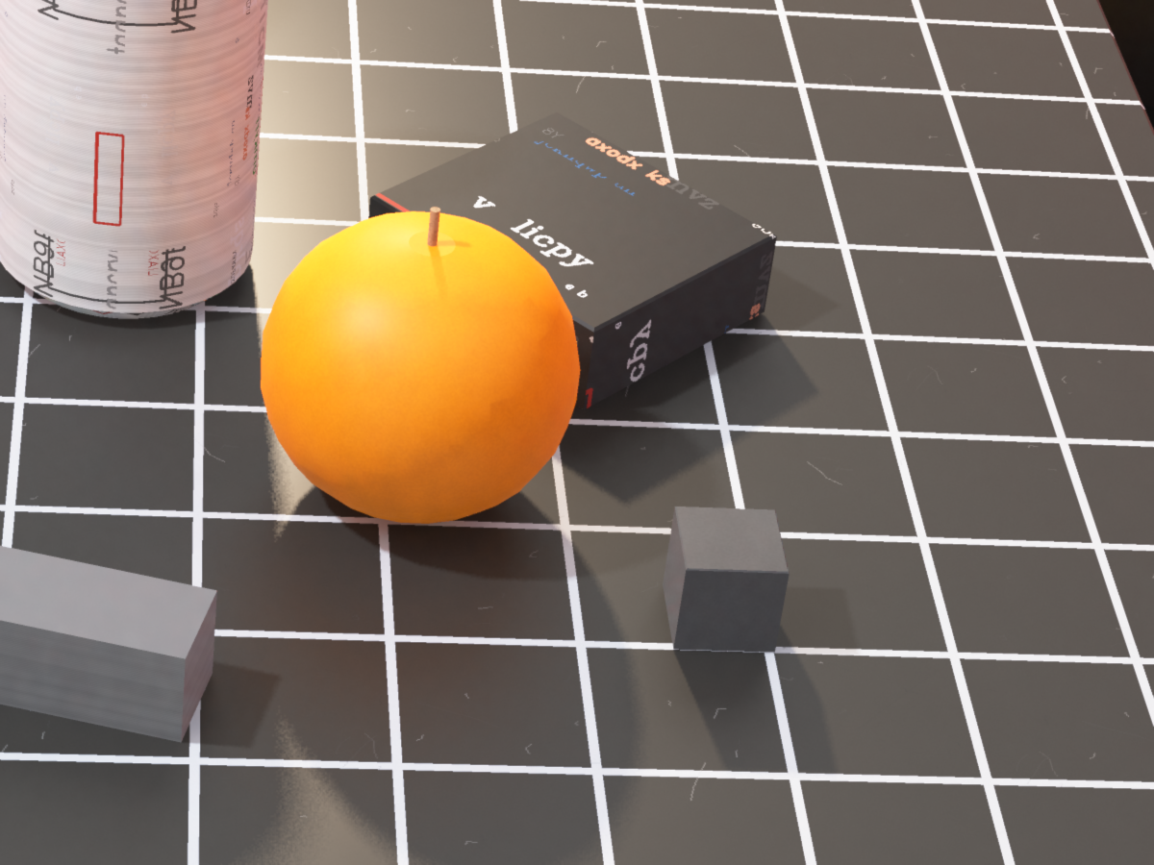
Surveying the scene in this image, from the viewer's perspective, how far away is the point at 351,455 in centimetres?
84.7

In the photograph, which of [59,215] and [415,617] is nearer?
[415,617]

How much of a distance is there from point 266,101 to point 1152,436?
295 millimetres

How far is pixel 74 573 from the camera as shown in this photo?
81.2 centimetres

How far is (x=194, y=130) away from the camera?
0.91m

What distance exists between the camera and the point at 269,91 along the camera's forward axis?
105.7 cm

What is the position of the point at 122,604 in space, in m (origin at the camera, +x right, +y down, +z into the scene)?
(-0.108, 0.041, 0.805)

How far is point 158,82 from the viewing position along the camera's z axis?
0.90 meters

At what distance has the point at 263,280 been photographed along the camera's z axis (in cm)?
97.1

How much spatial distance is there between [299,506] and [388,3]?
27.6 cm

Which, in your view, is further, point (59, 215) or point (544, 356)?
point (59, 215)

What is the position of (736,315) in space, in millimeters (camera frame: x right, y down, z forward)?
(46, -33, 972)

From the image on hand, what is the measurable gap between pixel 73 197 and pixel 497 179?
128 millimetres

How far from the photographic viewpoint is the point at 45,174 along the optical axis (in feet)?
3.02

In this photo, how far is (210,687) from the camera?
823 mm

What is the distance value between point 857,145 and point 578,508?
0.22 meters

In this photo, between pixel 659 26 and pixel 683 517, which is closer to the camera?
pixel 683 517

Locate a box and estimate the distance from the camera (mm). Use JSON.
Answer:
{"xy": [607, 244], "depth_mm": 954}
